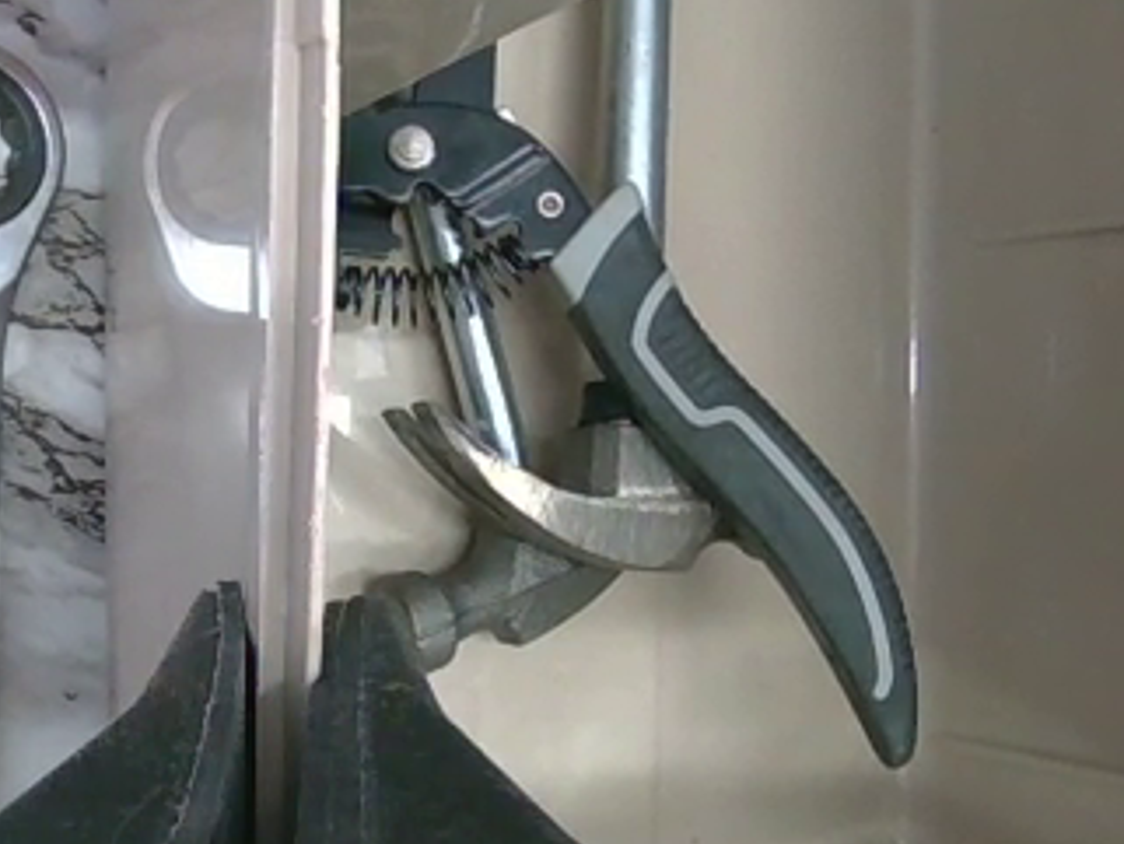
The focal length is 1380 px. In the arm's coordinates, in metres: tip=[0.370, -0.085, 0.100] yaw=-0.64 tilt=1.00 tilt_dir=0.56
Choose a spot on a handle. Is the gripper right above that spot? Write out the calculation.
Handle: pixel (712, 425)
Where the gripper would land: (108, 596)
Offset right in the image ≈ 0.090 m
Offset up in the image ≈ 0.026 m
Image right, in the arm's axes = (cos(yaw), sin(yaw)) = (cos(-0.64), sin(-0.64)) = (0.802, -0.597)
Image up, in the arm's axes = (-sin(yaw), cos(yaw)) = (0.597, 0.802)
Move = offset right × image right + offset up × image up = 0.090 × (0.802, -0.597) + 0.026 × (0.597, 0.802) = (0.088, -0.033) m
Target = tip + move = (0.370, -0.085) + (0.088, -0.033) = (0.458, -0.118) m
Distance to move = √(0.088² + (-0.033)²) = 0.094 m
Lined up (within 0.02 m)? 0.094 ≥ 0.02, so no
